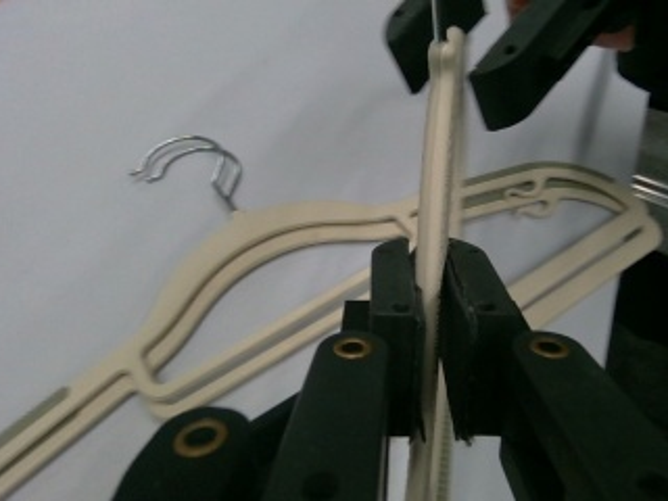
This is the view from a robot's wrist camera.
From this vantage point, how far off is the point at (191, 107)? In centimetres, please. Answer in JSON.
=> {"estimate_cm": 31.8}
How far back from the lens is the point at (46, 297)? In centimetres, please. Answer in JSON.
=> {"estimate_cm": 23.4}
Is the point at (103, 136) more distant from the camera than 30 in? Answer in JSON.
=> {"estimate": false}
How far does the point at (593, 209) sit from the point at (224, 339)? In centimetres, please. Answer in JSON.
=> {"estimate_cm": 22.5}
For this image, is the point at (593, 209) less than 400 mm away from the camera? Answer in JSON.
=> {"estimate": true}
